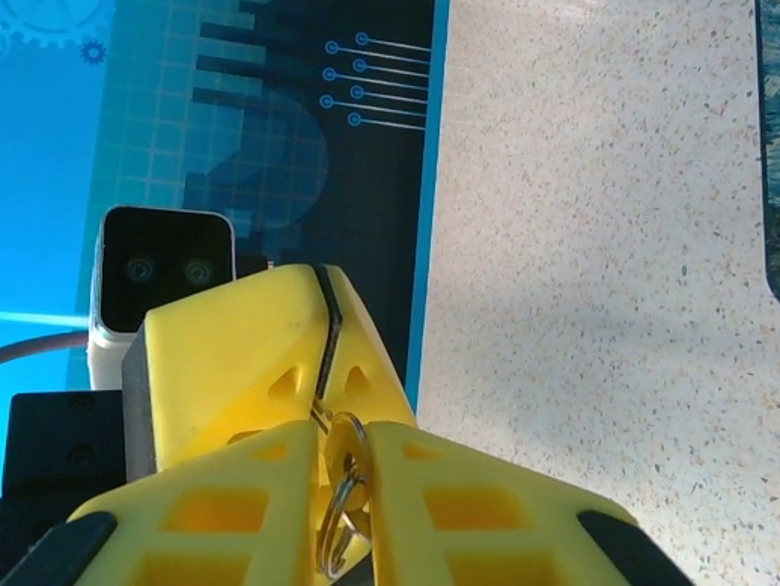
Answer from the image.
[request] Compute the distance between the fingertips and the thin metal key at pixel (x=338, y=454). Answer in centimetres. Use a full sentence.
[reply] The gap from the gripper tips to the thin metal key at pixel (x=338, y=454) is around 0.4 centimeters.
